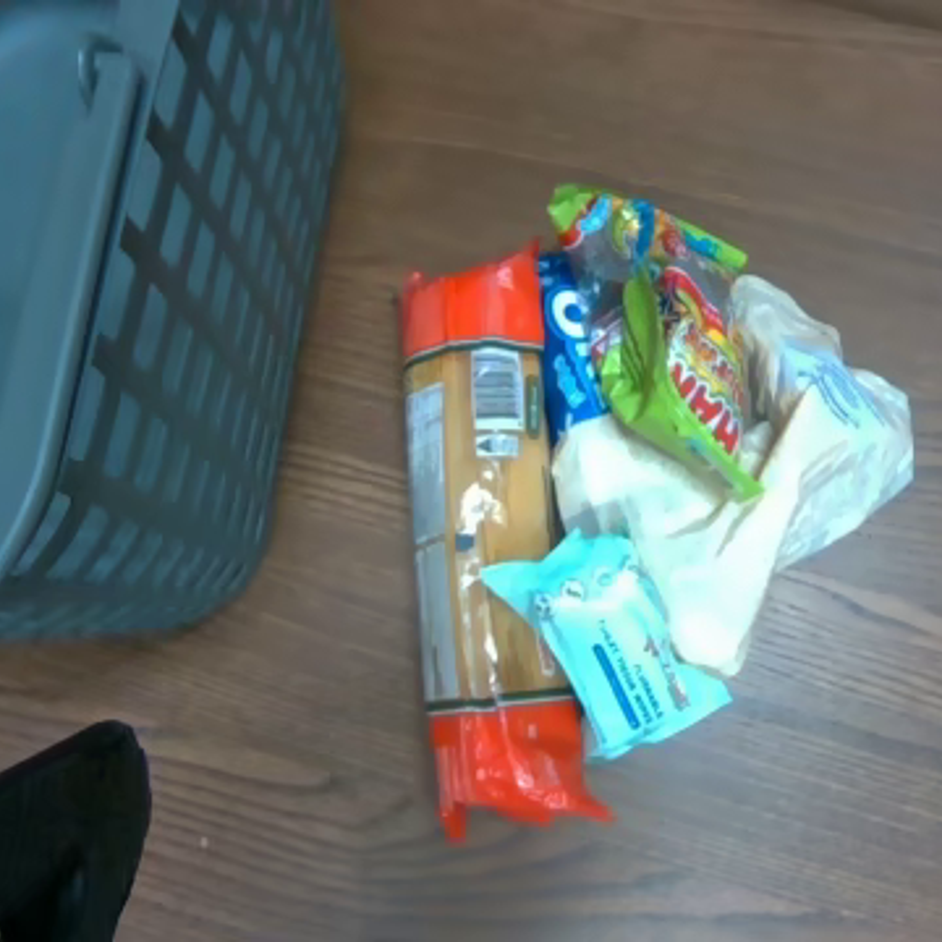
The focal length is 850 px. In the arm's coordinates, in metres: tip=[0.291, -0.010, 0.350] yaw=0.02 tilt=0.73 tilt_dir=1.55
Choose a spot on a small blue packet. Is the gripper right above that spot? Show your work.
Small blue packet: pixel (584, 592)
Going straight down, the gripper lands at: (550, 722)
Offset right in the image ≈ 0.014 m
Offset up in the image ≈ 0.058 m
Image right, in the arm's axes = (cos(yaw), sin(yaw)) = (cos(0.02), sin(0.02)) = (1.000, 0.020)
Image up, in the arm's axes = (-sin(yaw), cos(yaw)) = (-0.020, 1.000)
Move = offset right × image right + offset up × image up = 0.014 × (1.000, 0.020) + 0.058 × (-0.020, 1.000) = (0.013, 0.058) m
New position = tip + move = (0.291, -0.010) + (0.013, 0.058) = (0.304, 0.048) m
Length of the move = √(0.013² + 0.058²) = 0.059 m
Lined up (within 0.02 m)? 0.059 ≥ 0.02, so no
